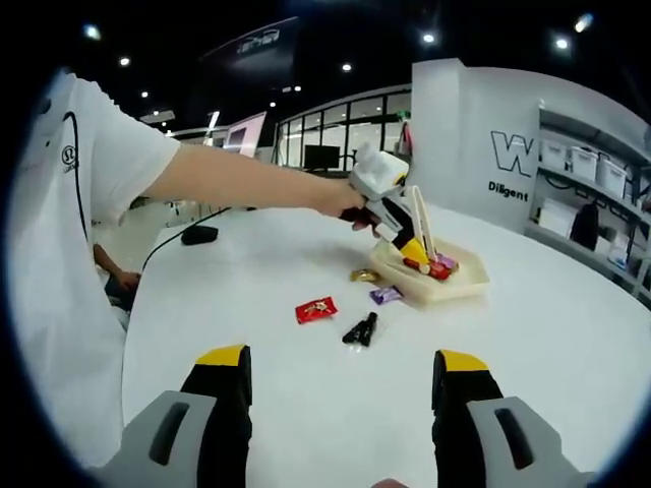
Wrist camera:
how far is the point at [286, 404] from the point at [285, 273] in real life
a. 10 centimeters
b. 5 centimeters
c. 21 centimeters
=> c.
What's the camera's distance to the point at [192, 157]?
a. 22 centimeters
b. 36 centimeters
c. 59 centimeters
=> a.
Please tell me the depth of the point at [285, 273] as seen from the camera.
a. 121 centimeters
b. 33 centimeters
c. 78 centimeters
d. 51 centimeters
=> b.
